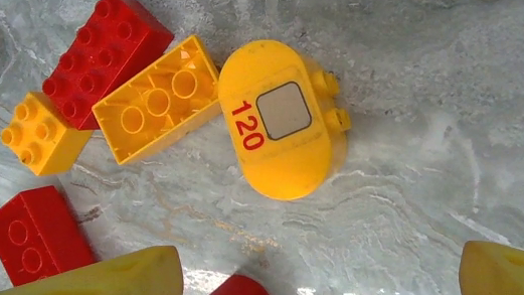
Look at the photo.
Query: Give the sideways, vertical and forward/back distances from the fingertips to the red lego located at (122, 38). I need it in m. Use a full sentence.
Result: The TCP reaches the red lego located at (122, 38) after a tool-frame translation of 0.091 m left, 0.027 m up and 0.109 m forward.
Query: Along the direction of approach, how far does the yellow brick located at (39, 136) lie ahead of the tips, in m? Use a full sentence.
Result: The fingertips would draw level with the yellow brick located at (39, 136) after a forward move of 0.103 m.
Query: left or right for the yellow brick located at (39, 136)
Use a full sentence.
Result: To reach the yellow brick located at (39, 136), the hand has to go left.
